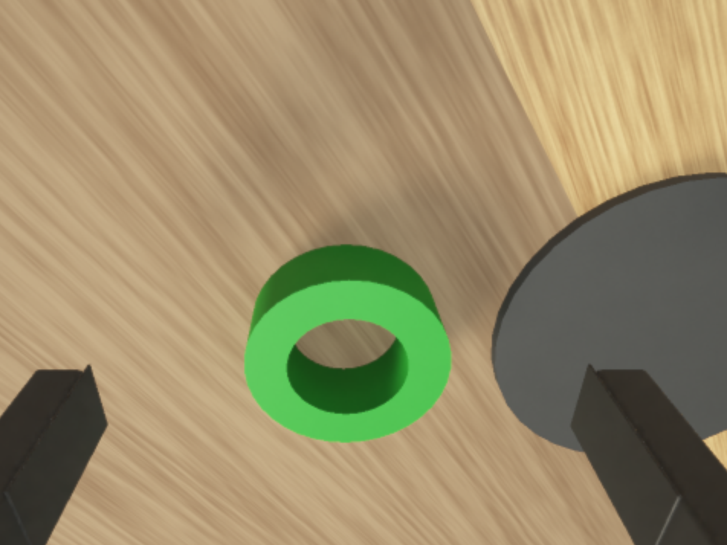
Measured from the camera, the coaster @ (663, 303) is 0.149 m away.
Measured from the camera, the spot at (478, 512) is 0.197 m away.
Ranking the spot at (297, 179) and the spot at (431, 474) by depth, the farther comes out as the spot at (431, 474).
